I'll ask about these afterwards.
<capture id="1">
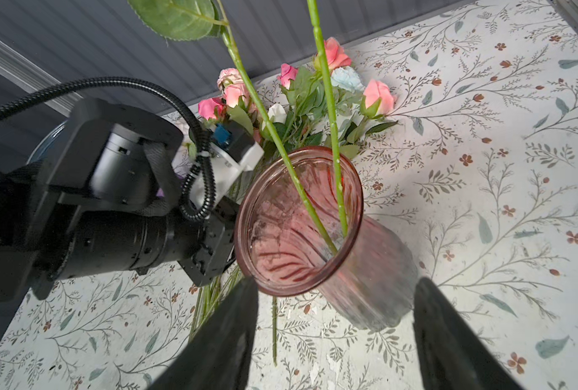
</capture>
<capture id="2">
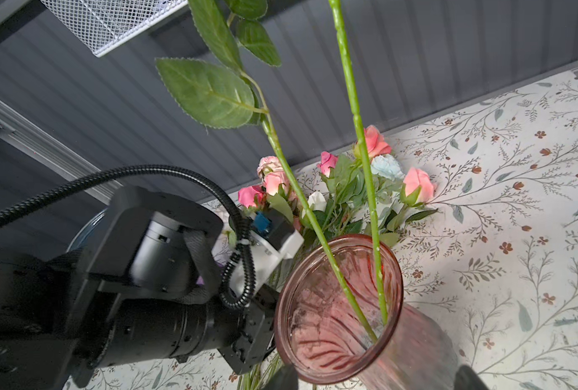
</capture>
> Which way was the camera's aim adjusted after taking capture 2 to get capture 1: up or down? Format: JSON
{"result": "down"}
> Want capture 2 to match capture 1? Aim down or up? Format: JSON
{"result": "down"}
